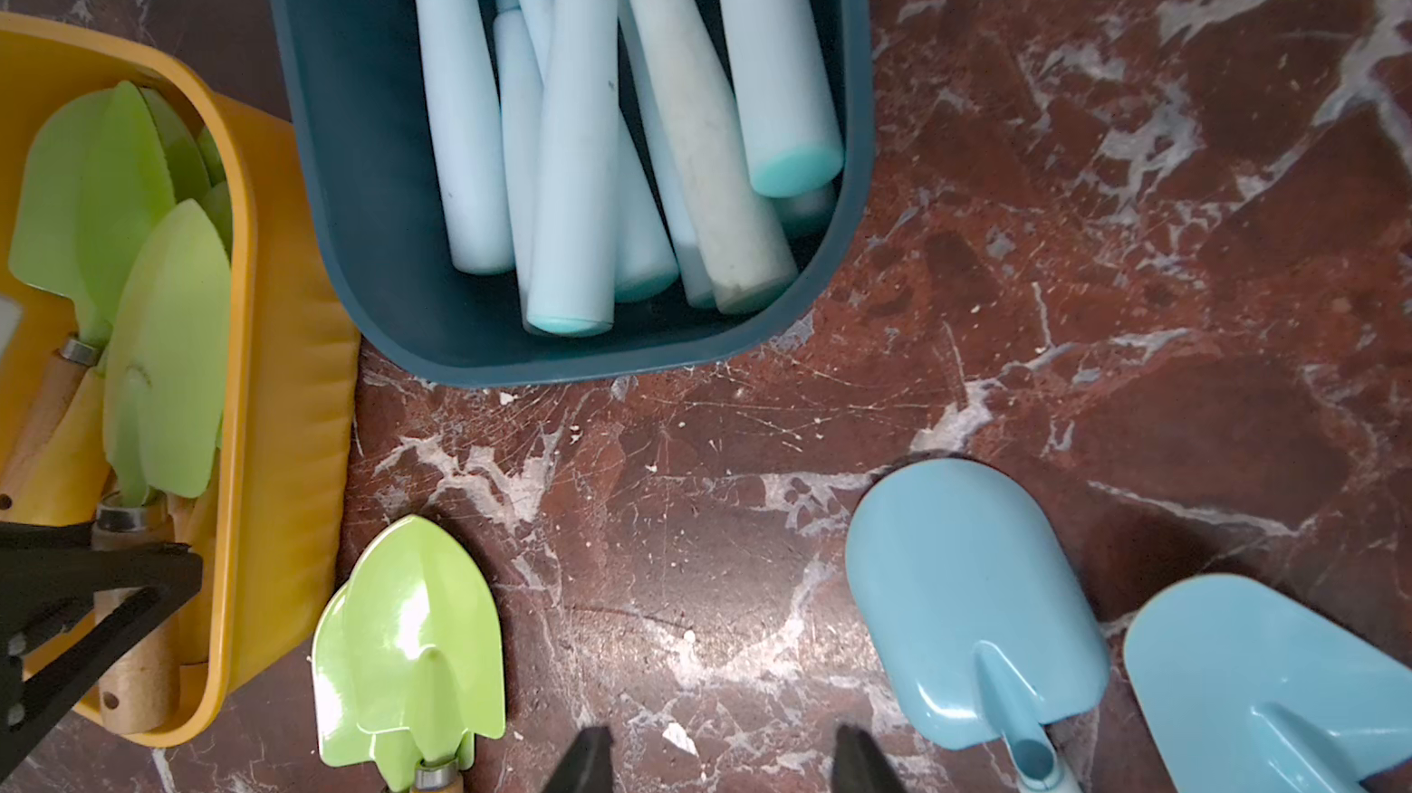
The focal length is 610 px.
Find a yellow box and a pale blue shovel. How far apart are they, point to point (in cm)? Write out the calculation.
Yellow box: pixel (4, 67), depth ≈ 22.1 cm
Pale blue shovel: pixel (965, 584), depth ≈ 20.2 cm
Difference across the image ≈ 38.2 cm
Depth difference = 22.1 − 20.2 = 1.9 cm
Total distance = √(difference across the image² + depth difference²) = √(38.2² + 1.9²) = 38.2 cm
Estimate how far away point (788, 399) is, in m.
0.22
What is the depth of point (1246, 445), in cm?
18.8
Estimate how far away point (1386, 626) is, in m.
0.19
